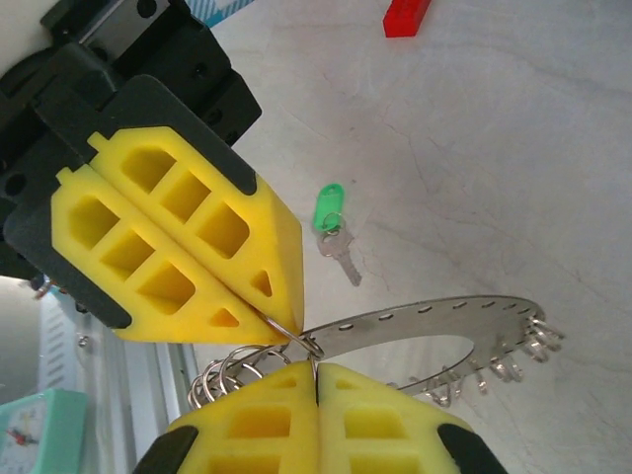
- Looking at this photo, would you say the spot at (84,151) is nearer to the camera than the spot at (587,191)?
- Yes
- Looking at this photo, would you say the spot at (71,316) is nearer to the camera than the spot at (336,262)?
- No
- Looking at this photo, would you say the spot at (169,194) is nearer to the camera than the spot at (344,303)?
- Yes
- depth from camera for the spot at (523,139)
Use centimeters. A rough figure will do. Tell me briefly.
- Depth: 29 cm.
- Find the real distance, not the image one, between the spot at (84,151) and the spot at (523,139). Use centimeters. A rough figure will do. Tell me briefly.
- Close to 30 cm.
